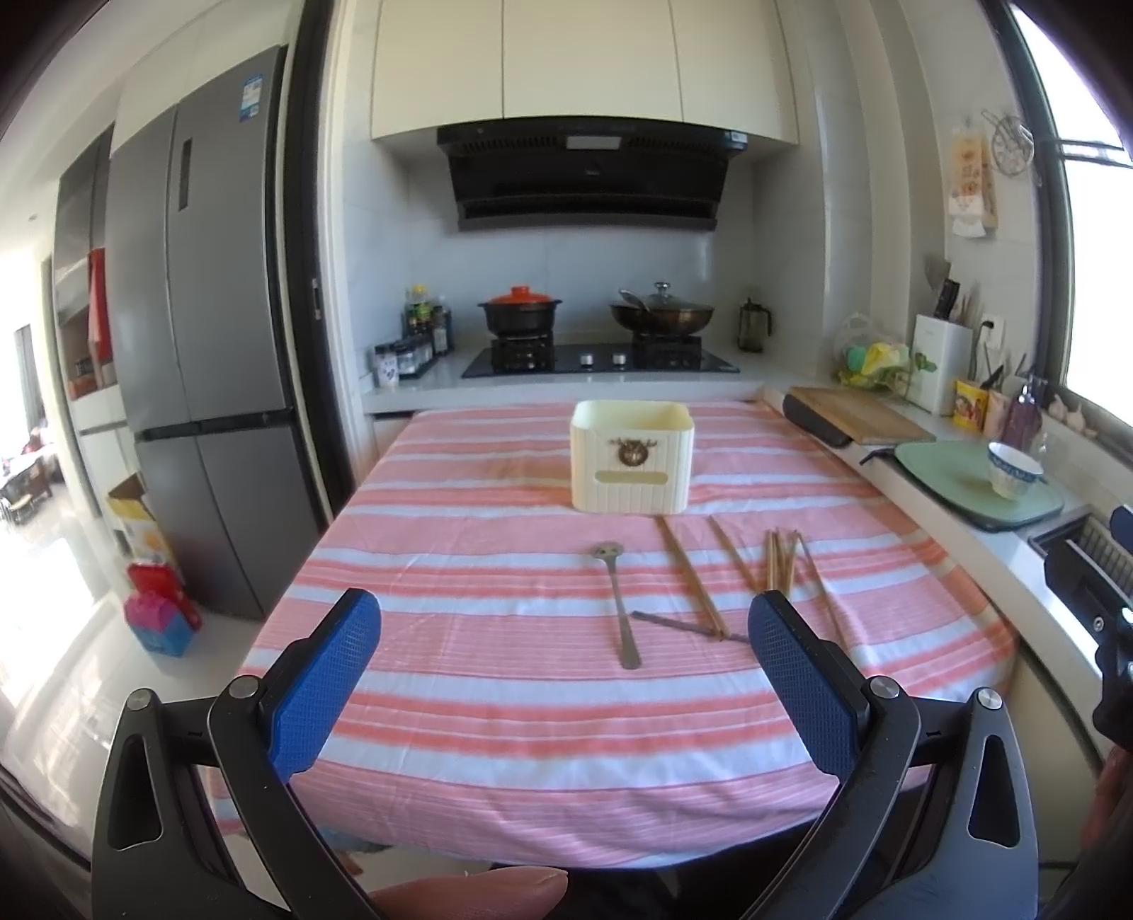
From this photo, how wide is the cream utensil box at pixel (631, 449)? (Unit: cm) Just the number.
15.6
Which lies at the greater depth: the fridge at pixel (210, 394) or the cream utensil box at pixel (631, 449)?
fridge
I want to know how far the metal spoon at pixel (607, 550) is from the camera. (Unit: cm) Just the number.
51.2
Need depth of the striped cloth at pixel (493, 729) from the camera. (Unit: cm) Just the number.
29.4
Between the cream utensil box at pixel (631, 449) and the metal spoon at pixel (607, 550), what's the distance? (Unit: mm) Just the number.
131
